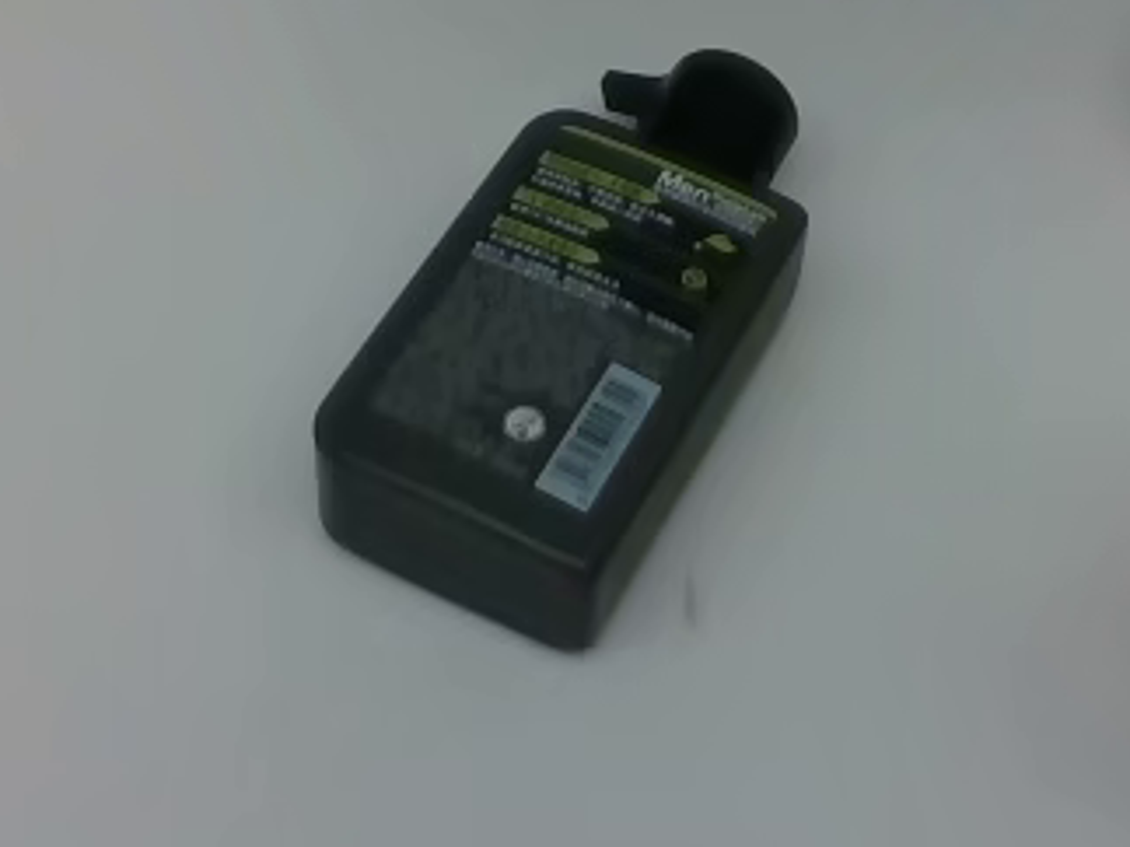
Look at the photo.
Check whether the width of the dark-green bottle is under 0.052 metres. Return a boolean. False
